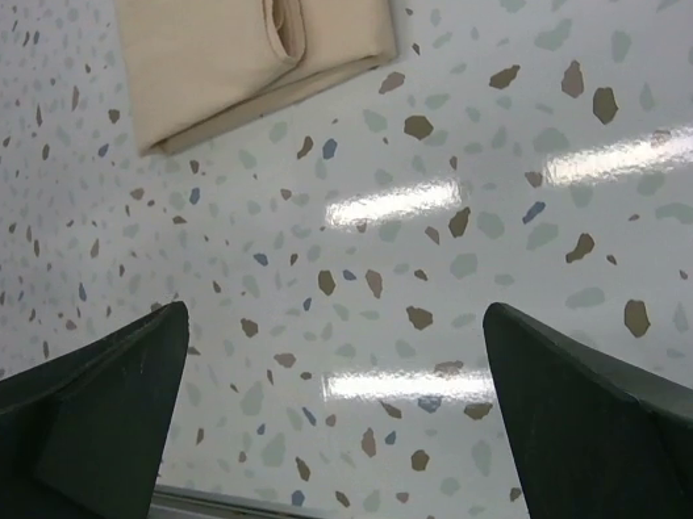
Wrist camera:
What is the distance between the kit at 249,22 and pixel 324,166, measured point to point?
Roughly 114 mm.
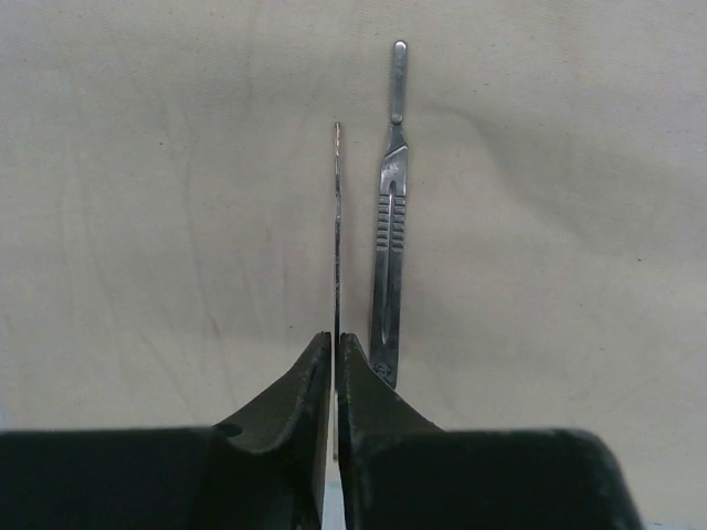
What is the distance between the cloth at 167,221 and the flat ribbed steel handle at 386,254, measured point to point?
Roughly 80 mm.
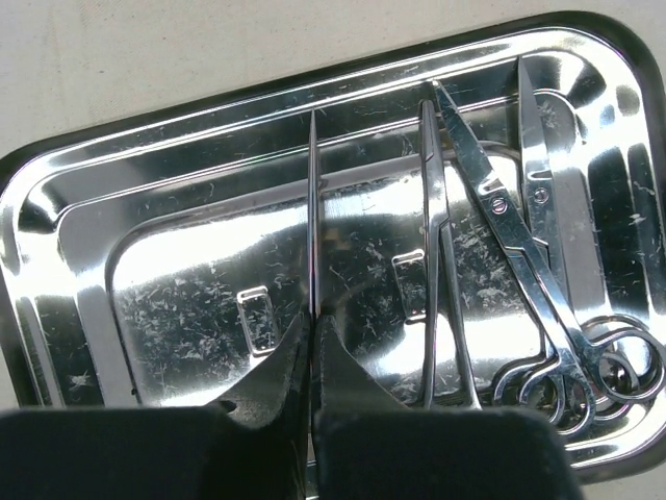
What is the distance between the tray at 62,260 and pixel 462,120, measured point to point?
Roughly 158 mm.
